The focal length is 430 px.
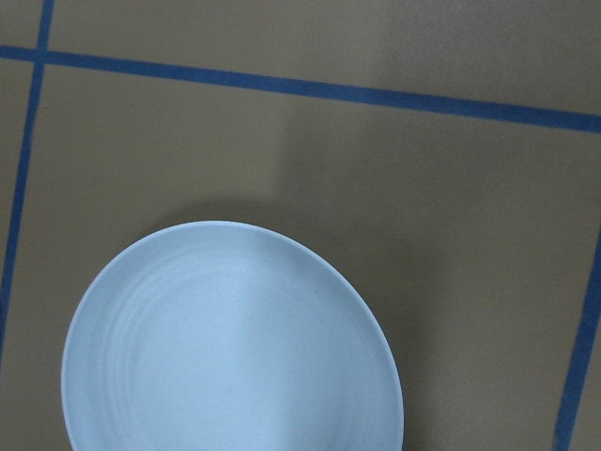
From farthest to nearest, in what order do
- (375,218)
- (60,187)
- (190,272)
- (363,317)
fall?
(60,187) > (190,272) > (375,218) > (363,317)

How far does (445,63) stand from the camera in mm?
262

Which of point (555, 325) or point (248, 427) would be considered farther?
point (248, 427)

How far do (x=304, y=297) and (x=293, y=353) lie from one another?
0.04m

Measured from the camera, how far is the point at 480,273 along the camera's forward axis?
0.26 meters

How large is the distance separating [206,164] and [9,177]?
164mm

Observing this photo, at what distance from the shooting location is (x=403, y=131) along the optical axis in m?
0.27

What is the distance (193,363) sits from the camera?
30.1cm

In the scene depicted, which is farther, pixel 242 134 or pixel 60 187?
pixel 60 187

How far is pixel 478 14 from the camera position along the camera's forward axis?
0.26 m

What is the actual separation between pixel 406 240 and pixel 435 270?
0.03 metres

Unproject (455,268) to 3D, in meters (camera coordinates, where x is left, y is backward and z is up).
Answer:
(-0.094, -0.266, -0.027)

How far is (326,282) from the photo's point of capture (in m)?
0.26

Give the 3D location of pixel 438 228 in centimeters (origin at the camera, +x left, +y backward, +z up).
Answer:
(-8.4, -26.7, -0.3)

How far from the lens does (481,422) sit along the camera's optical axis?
0.27m

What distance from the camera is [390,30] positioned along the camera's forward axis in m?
0.27

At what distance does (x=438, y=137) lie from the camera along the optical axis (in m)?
0.27

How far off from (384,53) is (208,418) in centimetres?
26.9

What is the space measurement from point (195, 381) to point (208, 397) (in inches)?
0.58

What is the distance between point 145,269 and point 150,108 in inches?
4.43

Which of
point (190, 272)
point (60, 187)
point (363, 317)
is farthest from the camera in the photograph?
point (60, 187)

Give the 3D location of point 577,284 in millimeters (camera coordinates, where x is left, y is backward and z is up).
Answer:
(-160, -252, -35)

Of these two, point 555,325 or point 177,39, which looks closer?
point 555,325
